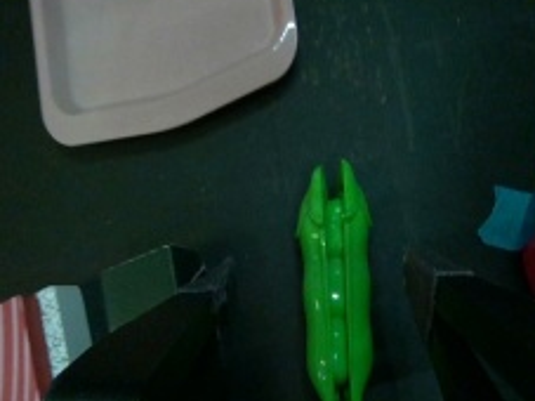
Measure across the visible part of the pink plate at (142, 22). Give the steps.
Physical size ~ 15.3 cm
Opposite edges: (35, 38), (293, 10)
Apparent size = sqrt((293 - 35)**2 + (38 - 10)**2) = 260 px
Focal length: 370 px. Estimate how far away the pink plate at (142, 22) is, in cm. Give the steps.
Distance = focal length * physical size / apparent size = 370 * 15.3 / 260 = 21.8 cm
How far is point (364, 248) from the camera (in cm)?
17.7
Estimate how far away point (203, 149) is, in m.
0.214
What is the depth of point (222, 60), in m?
0.215
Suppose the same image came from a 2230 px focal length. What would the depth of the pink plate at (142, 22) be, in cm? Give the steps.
Distance = focal length * physical size / apparent size = 2230 * 15.3 / 260 = 131.2 cm
